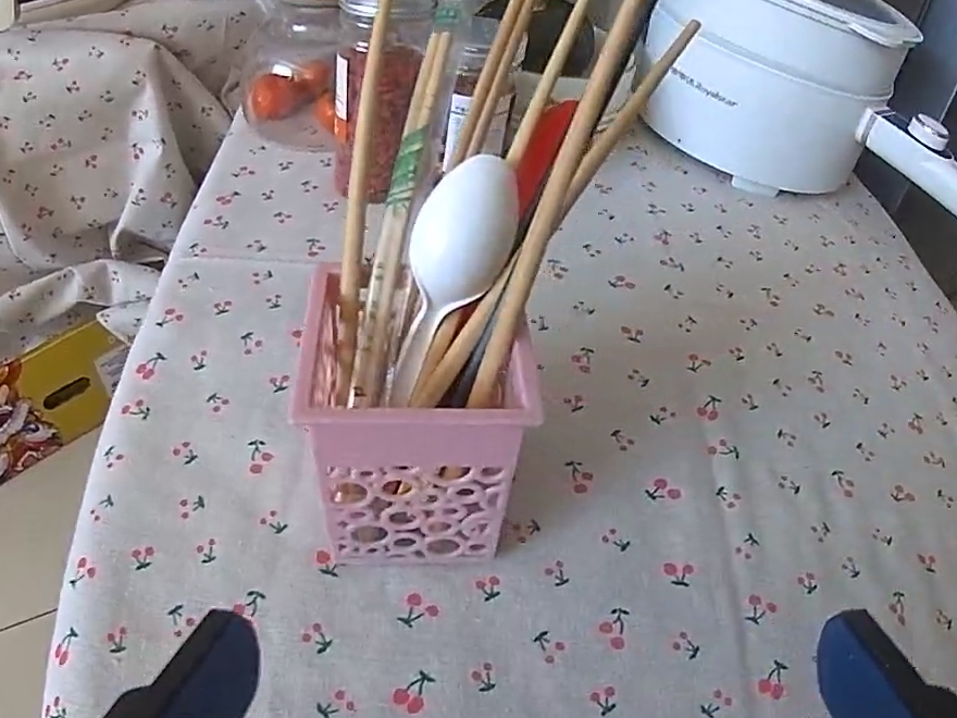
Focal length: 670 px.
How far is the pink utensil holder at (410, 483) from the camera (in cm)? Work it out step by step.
Actual span ≈ 7.3 cm
Opposite edges: (292, 406), (519, 446)
Span in pixels = √((519 - 292)² + (446 - 406)²) = 230 px
Depth = focal length · actual span / span in pixels = 670 · 7.3 / 230 = 21.3 cm
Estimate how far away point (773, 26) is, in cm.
39.9
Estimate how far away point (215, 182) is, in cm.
41.1
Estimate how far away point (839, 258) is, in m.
0.483
